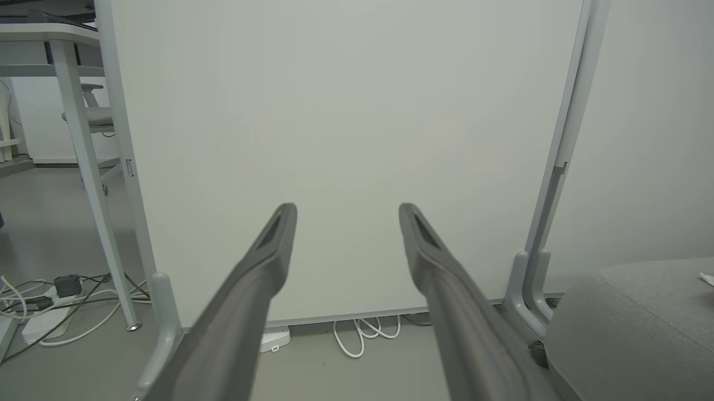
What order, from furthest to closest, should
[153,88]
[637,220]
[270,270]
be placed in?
1. [637,220]
2. [153,88]
3. [270,270]

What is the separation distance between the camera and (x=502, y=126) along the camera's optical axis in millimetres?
644

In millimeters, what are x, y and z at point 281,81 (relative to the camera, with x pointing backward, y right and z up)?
(-539, -144, 221)

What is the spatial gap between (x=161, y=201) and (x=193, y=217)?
7.1 centimetres

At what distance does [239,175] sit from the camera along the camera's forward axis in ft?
1.910

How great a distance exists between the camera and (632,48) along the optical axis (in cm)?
63.0

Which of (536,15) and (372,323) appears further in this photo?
(372,323)

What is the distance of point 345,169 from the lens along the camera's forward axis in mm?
615

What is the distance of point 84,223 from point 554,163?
2070 millimetres

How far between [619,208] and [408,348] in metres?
0.751

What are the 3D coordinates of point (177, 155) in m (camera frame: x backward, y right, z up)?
(-0.550, -0.361, 0.074)

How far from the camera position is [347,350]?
28.54 inches

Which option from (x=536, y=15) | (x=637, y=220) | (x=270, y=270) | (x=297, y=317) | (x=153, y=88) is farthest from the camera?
(x=637, y=220)

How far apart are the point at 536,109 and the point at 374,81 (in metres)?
0.403

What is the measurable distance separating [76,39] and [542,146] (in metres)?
1.112

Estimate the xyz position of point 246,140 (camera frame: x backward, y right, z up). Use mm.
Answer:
(-563, -224, 107)

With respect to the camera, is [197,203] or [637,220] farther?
[637,220]

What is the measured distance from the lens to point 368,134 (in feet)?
1.966

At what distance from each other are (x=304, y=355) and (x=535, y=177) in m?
0.763

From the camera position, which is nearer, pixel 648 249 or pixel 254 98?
pixel 254 98

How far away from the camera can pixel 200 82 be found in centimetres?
51.6

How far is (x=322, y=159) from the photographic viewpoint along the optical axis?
0.599 meters

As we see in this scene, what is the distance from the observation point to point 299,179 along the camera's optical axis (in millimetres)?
605
